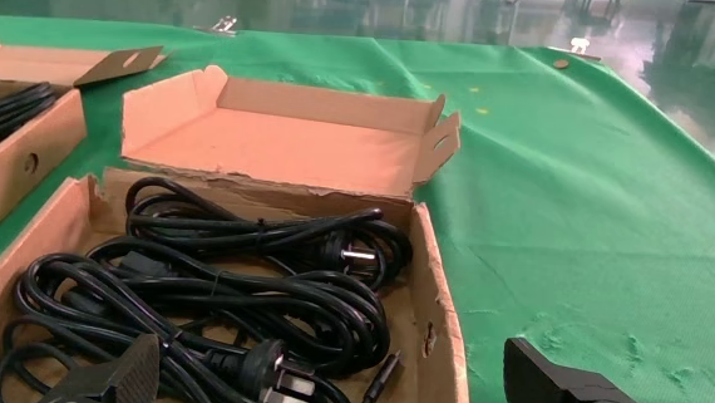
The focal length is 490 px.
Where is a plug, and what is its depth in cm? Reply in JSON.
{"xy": [261, 374], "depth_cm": 23.0}
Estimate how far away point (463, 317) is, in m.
0.31
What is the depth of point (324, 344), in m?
0.27
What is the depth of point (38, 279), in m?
0.28
